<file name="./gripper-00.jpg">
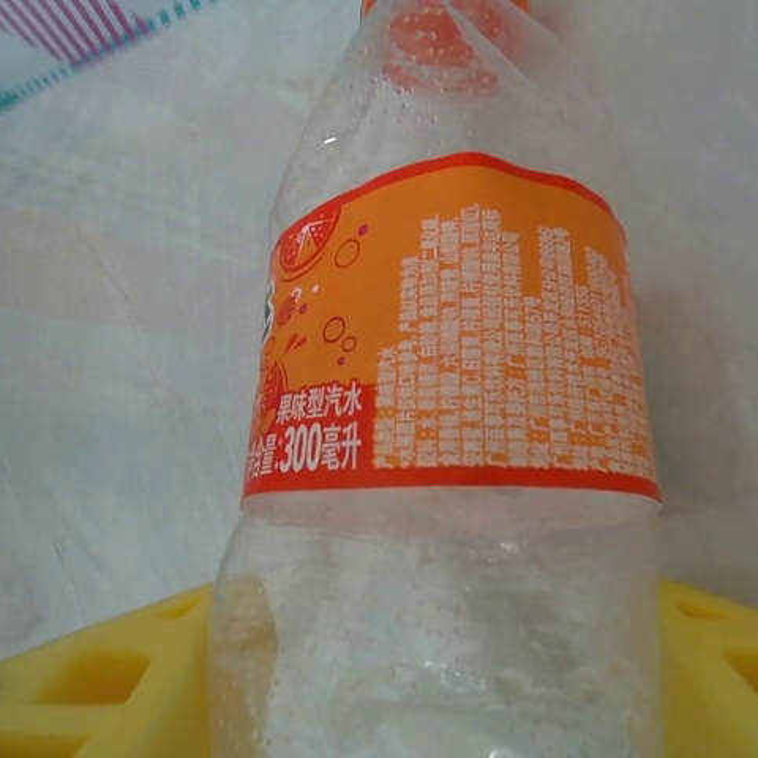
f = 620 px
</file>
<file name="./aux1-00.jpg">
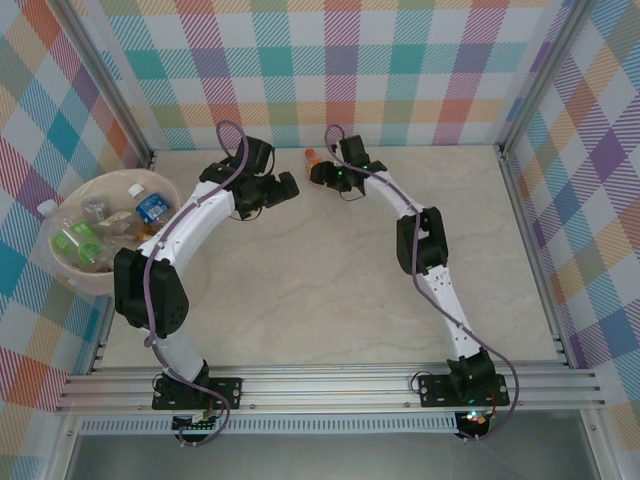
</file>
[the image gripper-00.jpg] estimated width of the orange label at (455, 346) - 5.1 cm
